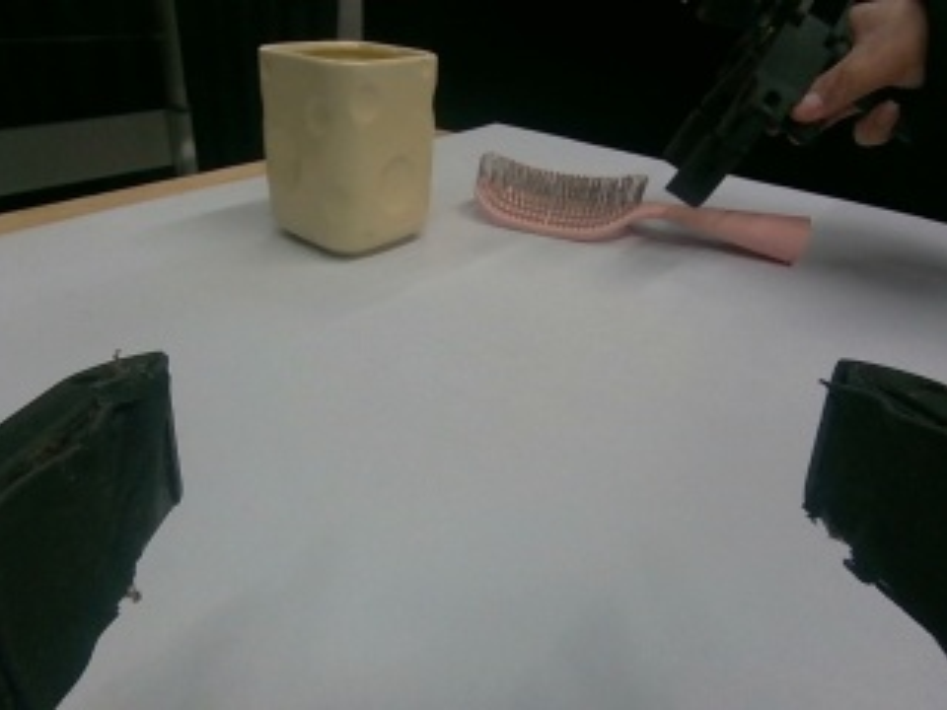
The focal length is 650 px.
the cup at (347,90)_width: 0.098 meters.
